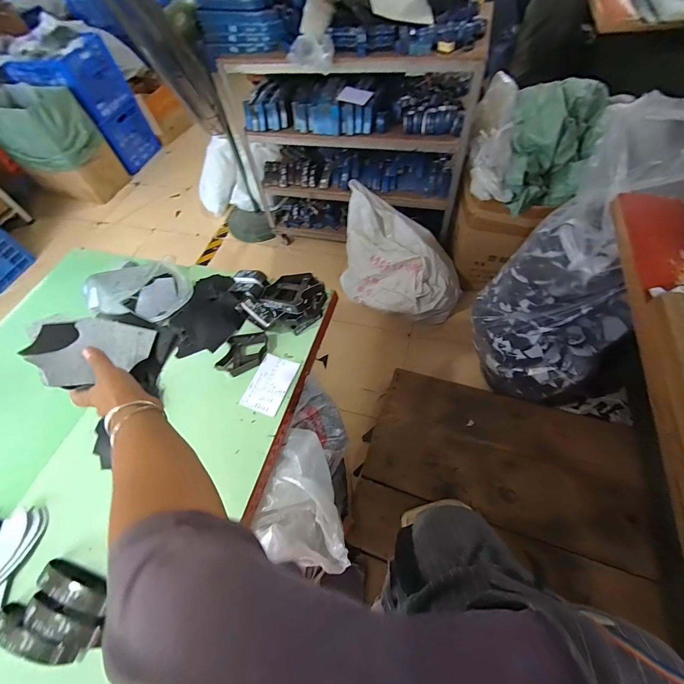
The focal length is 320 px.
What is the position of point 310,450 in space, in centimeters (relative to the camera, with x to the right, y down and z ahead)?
(-7.5, 26.1, 77.9)

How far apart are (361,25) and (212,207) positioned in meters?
1.572

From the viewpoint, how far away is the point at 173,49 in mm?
1381

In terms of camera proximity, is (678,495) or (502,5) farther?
(502,5)

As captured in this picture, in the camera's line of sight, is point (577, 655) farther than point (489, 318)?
No

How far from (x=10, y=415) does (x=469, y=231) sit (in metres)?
1.884

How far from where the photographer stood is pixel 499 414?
4.516 feet

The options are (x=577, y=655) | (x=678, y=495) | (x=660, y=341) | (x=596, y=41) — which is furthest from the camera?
(x=596, y=41)

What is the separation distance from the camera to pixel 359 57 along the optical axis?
1183mm

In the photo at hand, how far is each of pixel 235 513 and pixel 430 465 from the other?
2.782 feet

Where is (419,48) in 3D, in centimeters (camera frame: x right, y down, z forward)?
(27.0, -101.6, 112.6)

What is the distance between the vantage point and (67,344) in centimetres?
46.2

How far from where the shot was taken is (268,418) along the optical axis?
2.643 ft

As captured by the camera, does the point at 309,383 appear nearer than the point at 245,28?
Yes

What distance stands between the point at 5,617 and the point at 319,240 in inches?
76.45

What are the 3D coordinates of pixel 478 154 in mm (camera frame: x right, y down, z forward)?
(604, -832, 1441)

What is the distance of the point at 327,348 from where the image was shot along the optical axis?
174.1 cm

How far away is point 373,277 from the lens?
5.548ft

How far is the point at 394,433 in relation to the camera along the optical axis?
1.367 meters

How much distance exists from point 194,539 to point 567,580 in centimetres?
128.8

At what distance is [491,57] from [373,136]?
1.080 metres

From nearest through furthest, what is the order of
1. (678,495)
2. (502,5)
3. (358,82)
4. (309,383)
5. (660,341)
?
(678,495) < (660,341) < (309,383) < (358,82) < (502,5)

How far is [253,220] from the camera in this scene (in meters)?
2.274
